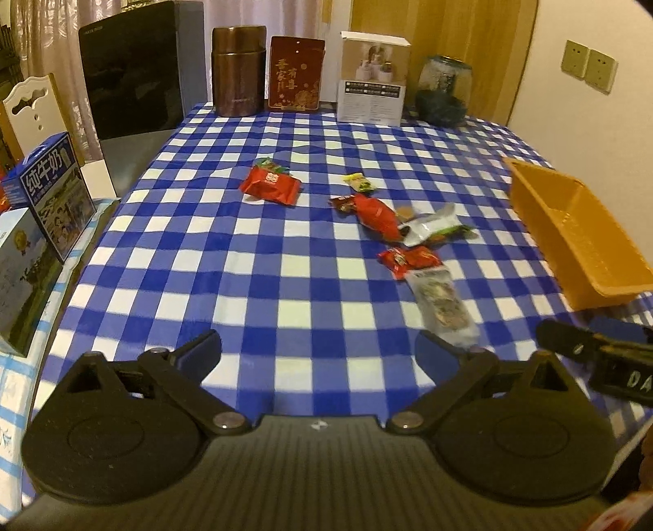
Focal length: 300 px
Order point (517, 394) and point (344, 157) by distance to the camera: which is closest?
point (517, 394)
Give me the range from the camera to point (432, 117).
60.5 centimeters
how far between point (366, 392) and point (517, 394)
16.3 centimeters
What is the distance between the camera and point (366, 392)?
20.9 centimeters
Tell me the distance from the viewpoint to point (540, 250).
33.6 centimeters
